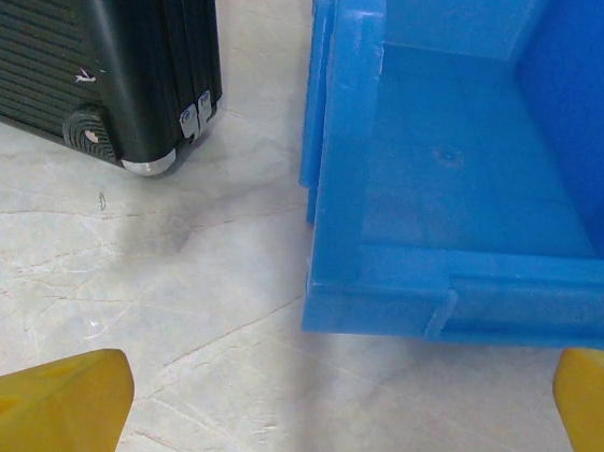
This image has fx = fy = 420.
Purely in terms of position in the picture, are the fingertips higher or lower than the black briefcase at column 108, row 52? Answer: lower
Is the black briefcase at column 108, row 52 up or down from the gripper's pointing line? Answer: up
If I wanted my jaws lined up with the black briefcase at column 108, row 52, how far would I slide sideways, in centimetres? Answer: 7.4 centimetres to the left
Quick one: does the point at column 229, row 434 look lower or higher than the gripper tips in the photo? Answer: lower
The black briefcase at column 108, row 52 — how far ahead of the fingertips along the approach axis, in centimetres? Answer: 7.5 centimetres
